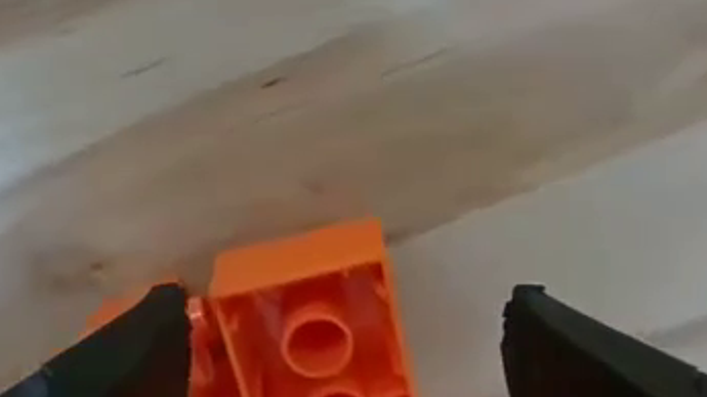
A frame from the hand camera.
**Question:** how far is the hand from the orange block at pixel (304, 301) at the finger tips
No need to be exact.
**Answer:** From the end effector fingertips to the orange block at pixel (304, 301) it is 1 centimeter.

